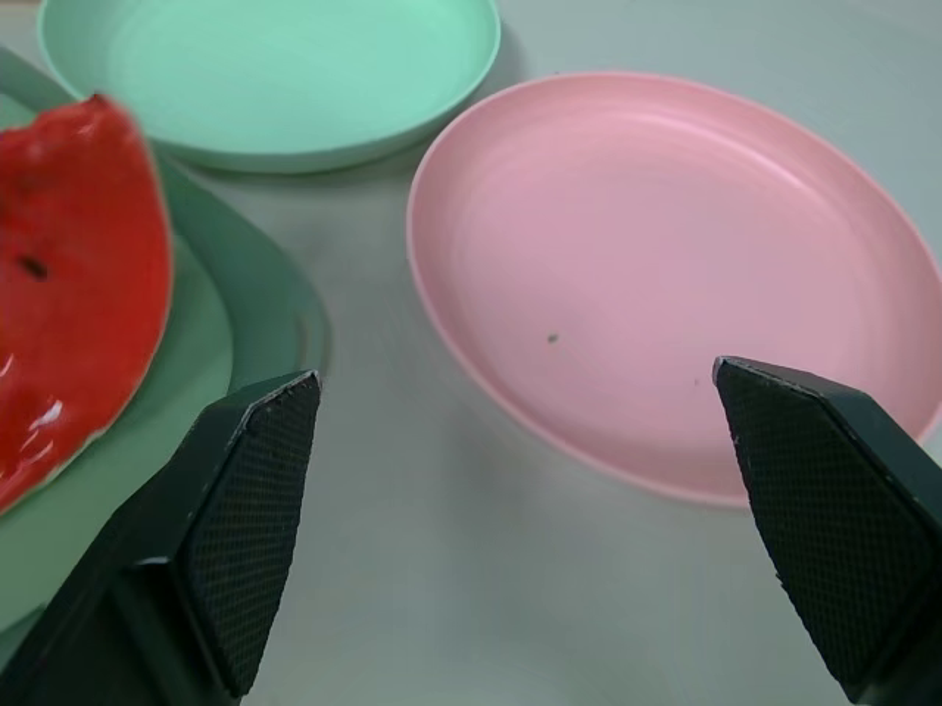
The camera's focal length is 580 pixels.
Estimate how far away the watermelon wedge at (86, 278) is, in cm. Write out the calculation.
True span ≈ 8.3 cm
Edges: (86, 102), (86, 443)
Apparent span = 443 − 102 = 341 px
Distance = focal length × true span / apparent span = 580 × 8.3 / 341 = 14.1 cm
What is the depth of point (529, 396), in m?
0.178
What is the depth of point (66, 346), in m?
0.142
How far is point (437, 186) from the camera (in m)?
0.214
